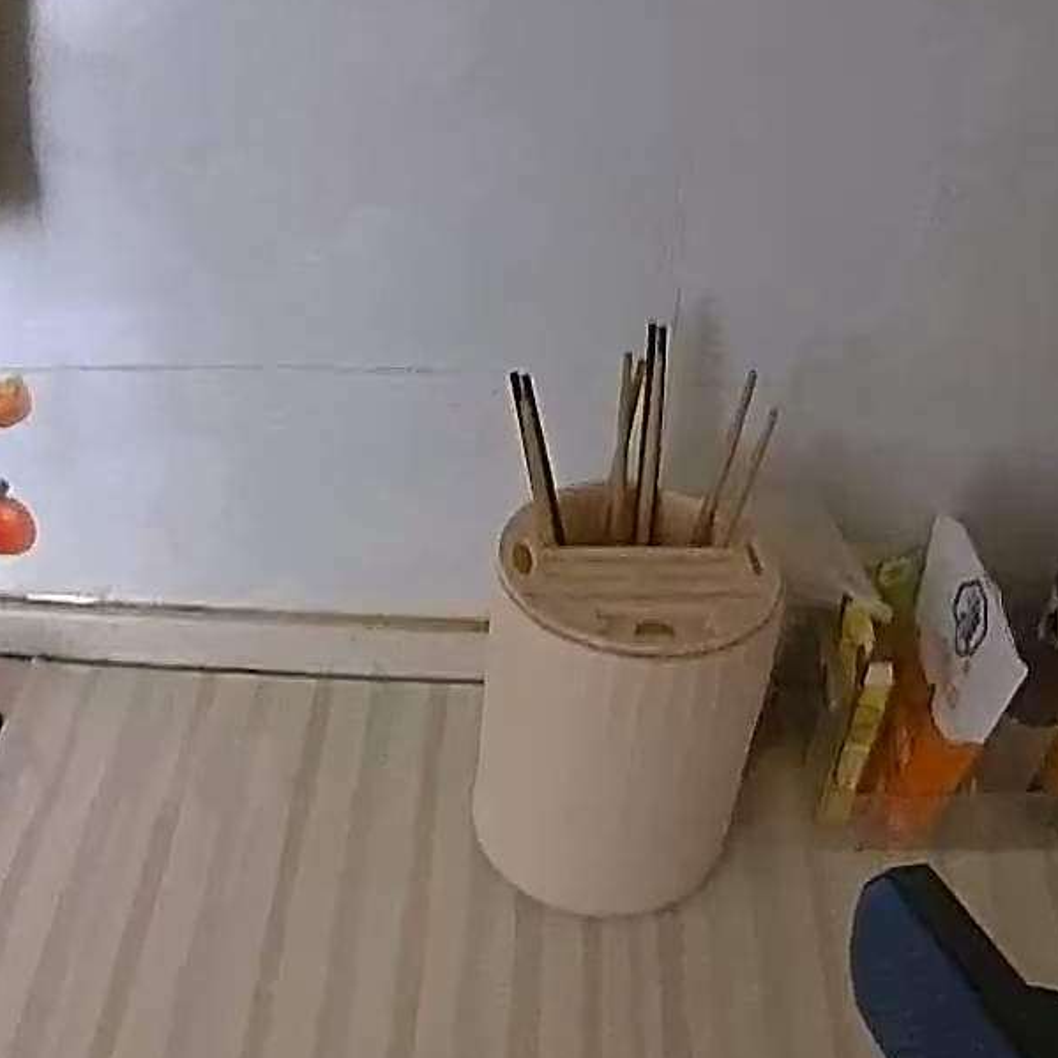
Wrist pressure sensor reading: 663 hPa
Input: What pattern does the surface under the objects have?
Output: Light and darker stripes
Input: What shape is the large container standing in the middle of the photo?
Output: It is roughly a cylinder.
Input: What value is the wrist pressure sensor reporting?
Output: The wrist pressure sensor reads 663 hPa.
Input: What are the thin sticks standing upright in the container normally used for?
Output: Picking up food
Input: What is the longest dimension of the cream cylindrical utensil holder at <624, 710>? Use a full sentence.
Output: The maximum extent of the cream cylindrical utensil holder at <624, 710> is roughly 22.6 centimeters.
